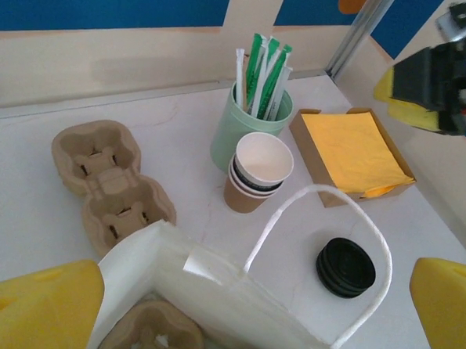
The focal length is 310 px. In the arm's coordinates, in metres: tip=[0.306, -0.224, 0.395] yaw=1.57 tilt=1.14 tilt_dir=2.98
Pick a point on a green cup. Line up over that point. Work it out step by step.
Green cup: at (237, 124)
Spot straight below the gripper: below the image
Gap right in the image ≈ 0.054 m
Gap up in the image ≈ 0.307 m
Image right, in the arm's axes = (cos(yaw), sin(yaw)) = (cos(1.57), sin(1.57)) = (0.001, 1.000)
Image up, in the arm's axes = (-sin(yaw), cos(yaw)) = (-1.000, 0.001)
Move = gap right * image right + gap up * image up = 0.054 * (0.001, 1.000) + 0.307 * (-1.000, 0.001) = (-0.307, 0.054) m
Goal = tip + move = (0.306, -0.224) + (-0.307, 0.054) = (-0.001, -0.170) m
Distance to move = sqrt((-0.307)^2 + 0.054^2) = 0.312 m
Lined up to begin with (within 0.02 m)? 0.312 >= 0.02, so no
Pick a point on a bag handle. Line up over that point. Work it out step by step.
Bag handle: at (366, 314)
Spot straight below the gripper: below the image
Gap right in the image ≈ 0.101 m
Gap up in the image ≈ 0.012 m
Image right, in the arm's axes = (cos(yaw), sin(yaw)) = (cos(1.57), sin(1.57)) = (0.001, 1.000)
Image up, in the arm's axes = (-sin(yaw), cos(yaw)) = (-1.000, 0.001)
Move = gap right * image right + gap up * image up = 0.101 * (0.001, 1.000) + 0.012 * (-1.000, 0.001) = (-0.012, 0.101) m
Goal = tip + move = (0.306, -0.224) + (-0.012, 0.101) = (0.294, -0.123) m
Distance to move = sqrt((-0.012)^2 + 0.101^2) = 0.102 m
Lined up to begin with (within 0.02 m)? 0.102 >= 0.02, so no
